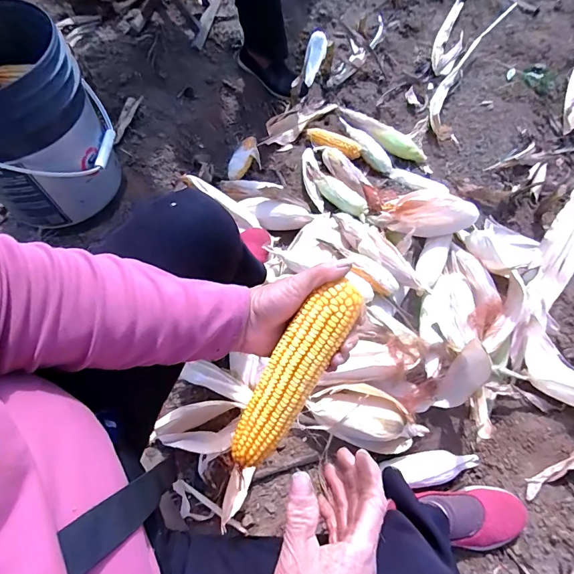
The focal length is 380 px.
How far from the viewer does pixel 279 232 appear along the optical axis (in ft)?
3.011

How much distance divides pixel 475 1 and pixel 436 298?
1.265 meters

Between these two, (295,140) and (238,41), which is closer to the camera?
(295,140)

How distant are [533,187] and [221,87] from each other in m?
0.957

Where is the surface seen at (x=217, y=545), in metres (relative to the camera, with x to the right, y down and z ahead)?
(-0.074, 0.276, 0.408)

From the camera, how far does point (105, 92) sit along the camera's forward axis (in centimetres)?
113.0

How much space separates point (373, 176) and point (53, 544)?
1.016 m

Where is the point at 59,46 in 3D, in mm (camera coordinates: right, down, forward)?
(-402, -425, 676)

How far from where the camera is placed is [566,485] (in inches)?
28.62

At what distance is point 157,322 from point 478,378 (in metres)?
0.662

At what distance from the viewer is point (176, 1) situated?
1317mm

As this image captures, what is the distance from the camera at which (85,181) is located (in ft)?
2.726

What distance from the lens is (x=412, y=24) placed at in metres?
1.360

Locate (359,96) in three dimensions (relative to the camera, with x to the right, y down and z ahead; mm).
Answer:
(232, -609, 1219)

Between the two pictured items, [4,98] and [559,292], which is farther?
[559,292]

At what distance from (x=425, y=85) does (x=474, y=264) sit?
2.223 feet

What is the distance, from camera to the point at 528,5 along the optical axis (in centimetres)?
141.9

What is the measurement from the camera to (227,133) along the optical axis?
3.758ft

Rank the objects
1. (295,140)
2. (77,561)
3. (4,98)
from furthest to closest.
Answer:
(295,140)
(4,98)
(77,561)

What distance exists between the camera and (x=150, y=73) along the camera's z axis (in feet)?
3.886

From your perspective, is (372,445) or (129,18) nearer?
(372,445)

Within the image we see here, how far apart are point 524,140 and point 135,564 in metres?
1.333

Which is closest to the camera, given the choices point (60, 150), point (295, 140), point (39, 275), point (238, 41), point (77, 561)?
point (77, 561)
